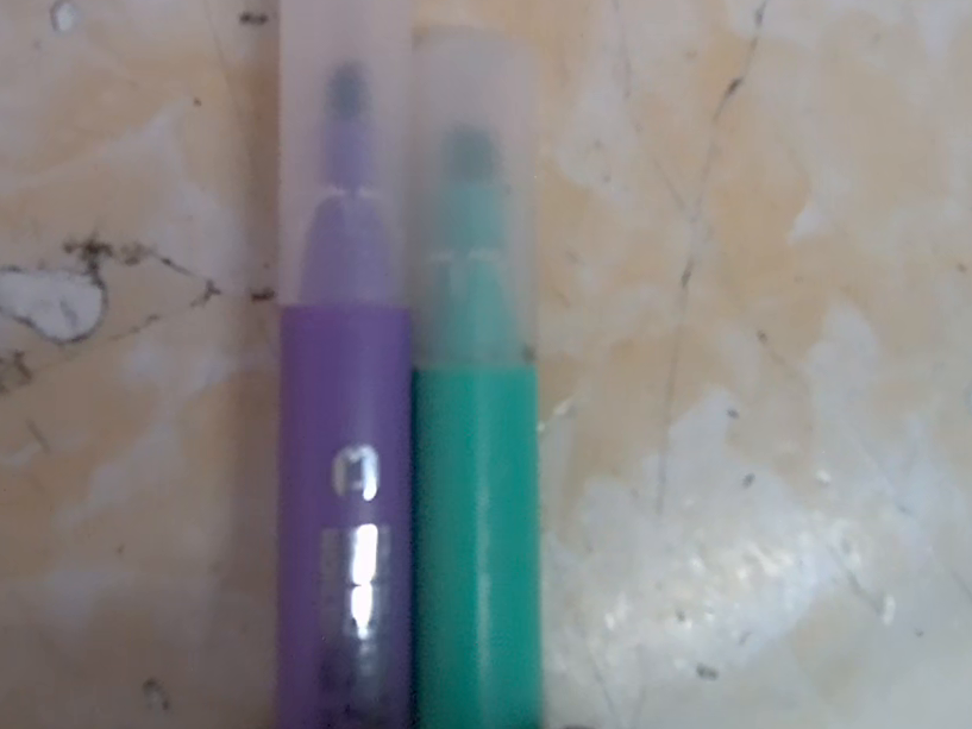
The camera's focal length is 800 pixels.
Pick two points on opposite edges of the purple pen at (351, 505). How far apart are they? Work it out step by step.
True size ≈ 1.5 cm
Endpoints: (280, 505), (411, 505)
Size in pixels = 411 - 280 = 131 px
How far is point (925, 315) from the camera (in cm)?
10.8
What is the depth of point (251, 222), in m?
0.10
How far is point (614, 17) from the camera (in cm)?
10.5
